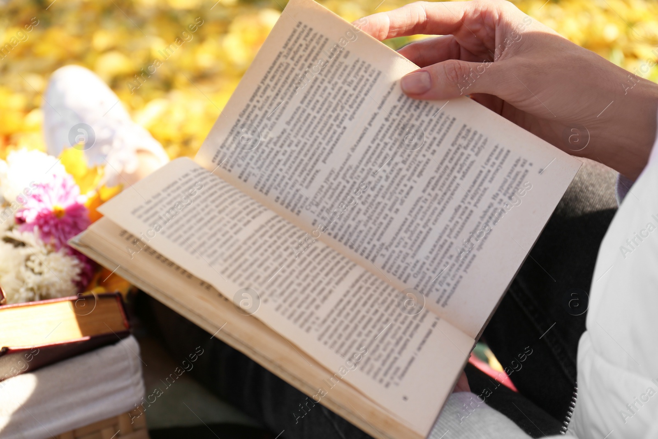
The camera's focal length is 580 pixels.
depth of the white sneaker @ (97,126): 49 cm
